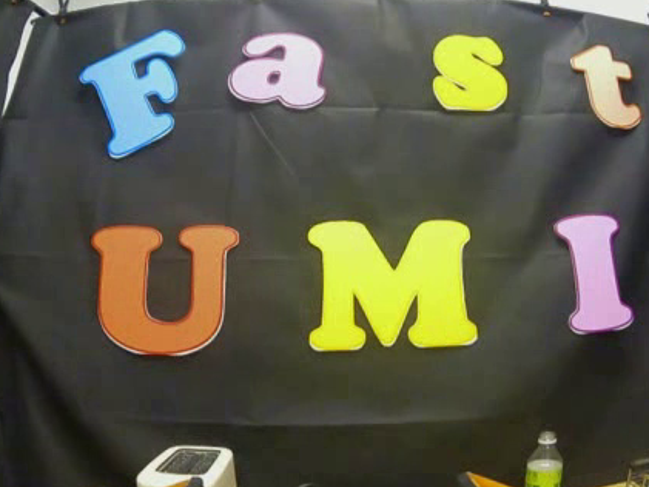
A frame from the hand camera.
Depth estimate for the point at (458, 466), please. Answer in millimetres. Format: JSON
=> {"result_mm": 872}
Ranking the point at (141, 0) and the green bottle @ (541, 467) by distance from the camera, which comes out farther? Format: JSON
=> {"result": "point at (141, 0)"}
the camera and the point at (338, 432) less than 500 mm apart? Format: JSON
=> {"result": false}
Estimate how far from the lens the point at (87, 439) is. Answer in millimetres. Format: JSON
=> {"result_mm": 881}
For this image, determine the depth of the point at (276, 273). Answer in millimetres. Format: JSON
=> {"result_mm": 942}
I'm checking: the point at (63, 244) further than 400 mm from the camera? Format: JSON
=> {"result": true}
